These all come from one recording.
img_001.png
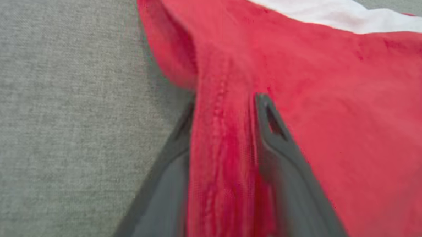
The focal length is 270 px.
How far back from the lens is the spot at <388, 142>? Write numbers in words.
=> One hundred nineteen millimetres.
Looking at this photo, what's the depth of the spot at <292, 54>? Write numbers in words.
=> One hundred forty-six millimetres.
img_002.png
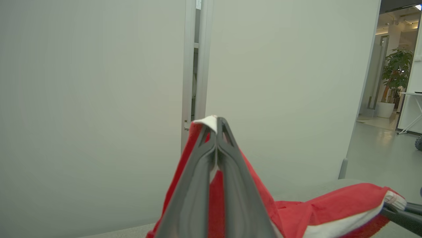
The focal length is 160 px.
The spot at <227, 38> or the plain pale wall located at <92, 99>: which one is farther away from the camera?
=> The spot at <227, 38>.
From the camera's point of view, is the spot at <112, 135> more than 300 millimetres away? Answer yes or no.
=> Yes.
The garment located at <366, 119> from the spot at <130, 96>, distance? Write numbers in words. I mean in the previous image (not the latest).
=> One hundred eleven millimetres.
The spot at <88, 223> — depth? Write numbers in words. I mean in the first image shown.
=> One hundred five millimetres.
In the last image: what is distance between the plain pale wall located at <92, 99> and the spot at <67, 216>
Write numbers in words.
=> Three hundred sixty-six millimetres.
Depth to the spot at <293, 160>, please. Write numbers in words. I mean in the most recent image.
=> Seven hundred seventy-six millimetres.
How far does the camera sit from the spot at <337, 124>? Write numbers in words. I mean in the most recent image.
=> Eight hundred fifty-two millimetres.
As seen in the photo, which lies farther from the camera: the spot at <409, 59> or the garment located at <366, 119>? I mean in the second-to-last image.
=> The spot at <409, 59>.
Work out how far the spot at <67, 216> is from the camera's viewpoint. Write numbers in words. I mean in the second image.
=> Four hundred fifty-eight millimetres.
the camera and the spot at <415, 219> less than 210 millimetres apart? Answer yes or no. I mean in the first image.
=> Yes.
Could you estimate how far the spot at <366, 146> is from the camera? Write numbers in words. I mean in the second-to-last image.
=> One hundred nineteen millimetres.
